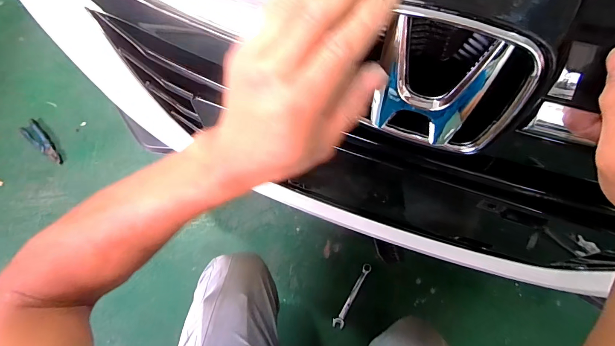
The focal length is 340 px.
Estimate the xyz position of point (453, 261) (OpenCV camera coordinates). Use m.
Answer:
(0.217, 0.131, 0.503)

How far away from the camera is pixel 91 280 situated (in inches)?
11.18

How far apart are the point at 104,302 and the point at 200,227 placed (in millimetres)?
298

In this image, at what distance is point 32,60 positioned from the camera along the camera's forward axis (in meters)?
1.23

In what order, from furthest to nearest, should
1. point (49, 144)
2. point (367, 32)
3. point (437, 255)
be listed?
point (49, 144) → point (437, 255) → point (367, 32)

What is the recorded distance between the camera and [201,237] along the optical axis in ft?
3.14

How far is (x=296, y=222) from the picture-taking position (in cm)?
96.6

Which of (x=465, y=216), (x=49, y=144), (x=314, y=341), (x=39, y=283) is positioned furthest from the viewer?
(x=49, y=144)

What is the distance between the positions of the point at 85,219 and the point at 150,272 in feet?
2.40

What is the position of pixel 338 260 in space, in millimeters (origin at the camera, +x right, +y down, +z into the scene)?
(85, 235, 921)

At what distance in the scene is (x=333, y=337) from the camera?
0.83 metres

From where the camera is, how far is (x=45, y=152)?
1066 millimetres

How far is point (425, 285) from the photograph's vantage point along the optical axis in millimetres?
878

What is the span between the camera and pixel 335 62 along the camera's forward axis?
0.618ft

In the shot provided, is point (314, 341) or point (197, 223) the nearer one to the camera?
point (314, 341)

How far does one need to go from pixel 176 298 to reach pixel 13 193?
2.023 ft

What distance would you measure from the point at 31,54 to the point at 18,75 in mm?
95

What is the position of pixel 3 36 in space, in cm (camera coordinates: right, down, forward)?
(-111.3, -49.8, 127.3)

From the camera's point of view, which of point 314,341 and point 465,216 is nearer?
point 465,216

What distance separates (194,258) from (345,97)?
2.777 feet

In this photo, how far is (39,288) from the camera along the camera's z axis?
0.27m

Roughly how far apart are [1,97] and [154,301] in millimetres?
901

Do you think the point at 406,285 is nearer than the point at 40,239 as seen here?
No
